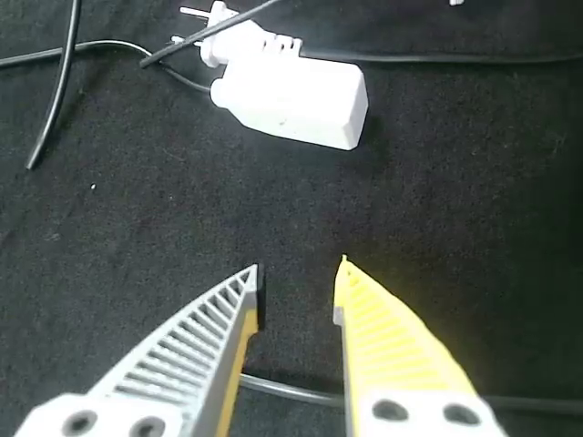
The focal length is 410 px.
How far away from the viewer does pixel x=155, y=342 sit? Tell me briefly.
Roughly 0.093 m from the viewpoint.

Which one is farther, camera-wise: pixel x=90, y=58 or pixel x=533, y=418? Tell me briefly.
Pixel x=90, y=58 is further.

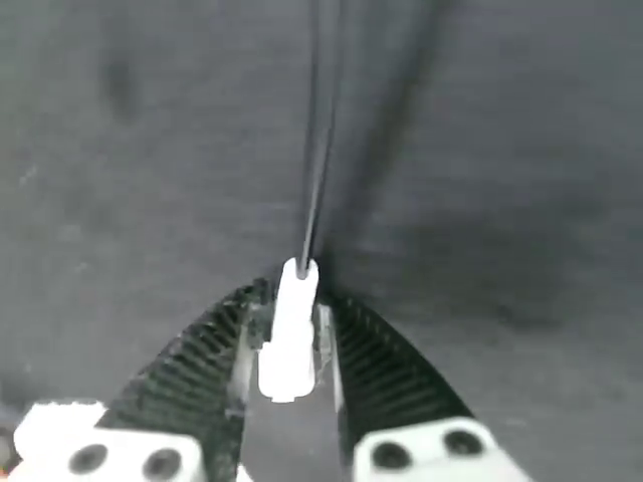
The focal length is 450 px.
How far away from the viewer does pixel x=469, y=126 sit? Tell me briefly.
Roughly 0.082 m from the viewpoint.

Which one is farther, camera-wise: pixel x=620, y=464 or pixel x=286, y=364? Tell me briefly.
Pixel x=620, y=464 is further.

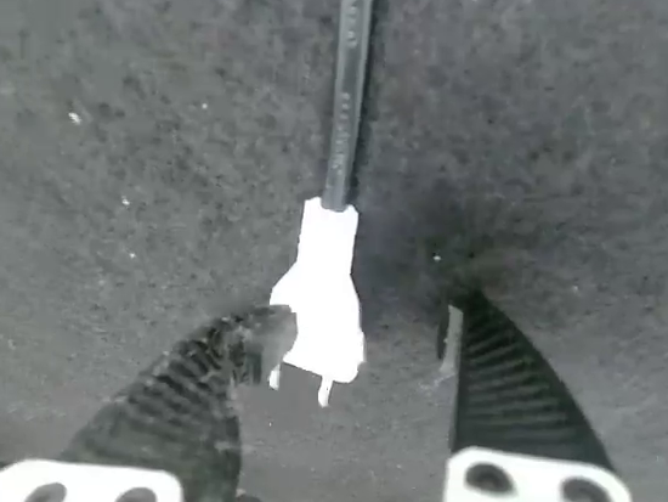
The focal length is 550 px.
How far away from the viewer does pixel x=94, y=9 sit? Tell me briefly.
Roughly 0.079 m from the viewpoint.

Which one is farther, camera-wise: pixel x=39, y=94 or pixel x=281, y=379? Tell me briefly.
Pixel x=281, y=379 is further.

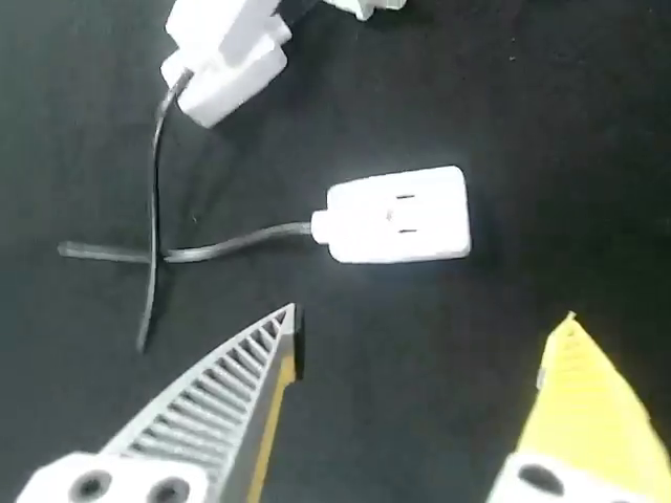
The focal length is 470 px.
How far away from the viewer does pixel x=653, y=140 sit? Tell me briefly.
Roughly 0.139 m from the viewpoint.

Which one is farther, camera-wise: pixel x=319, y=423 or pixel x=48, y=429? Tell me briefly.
Pixel x=48, y=429 is further.

